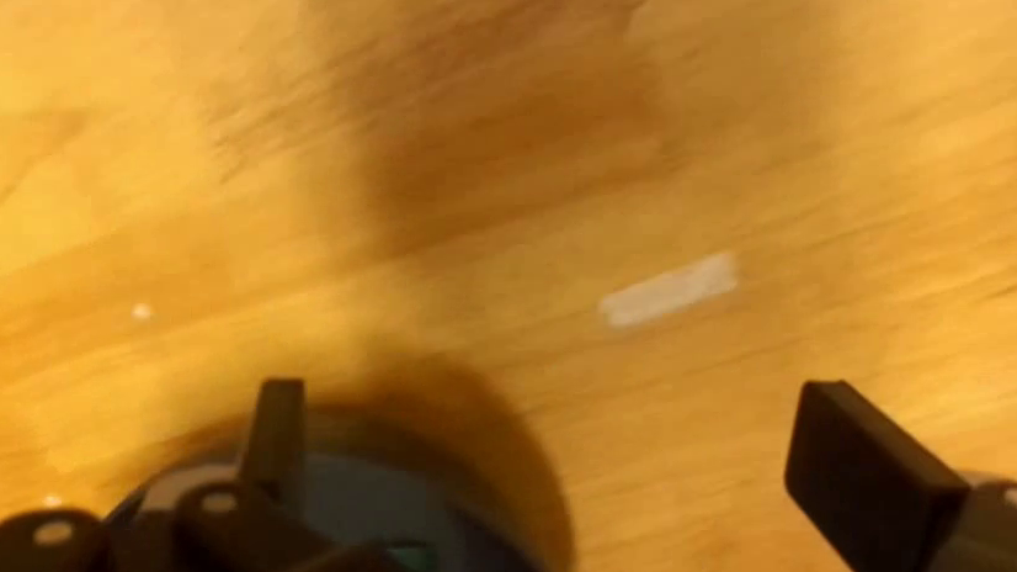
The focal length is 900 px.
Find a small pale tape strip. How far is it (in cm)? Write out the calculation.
Location: (670, 292)
Edges: (602, 318), (738, 267)
Size in pixels = sqrt((738 - 602)^2 + (318 - 267)^2) = 145 px
Physical size ≈ 4.4 cm
Depth = focal length * physical size / size in pixels = 900 * 4.4 / 145 = 27.3 cm
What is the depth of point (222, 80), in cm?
27.7
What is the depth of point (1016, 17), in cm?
24.6
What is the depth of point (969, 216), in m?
0.268
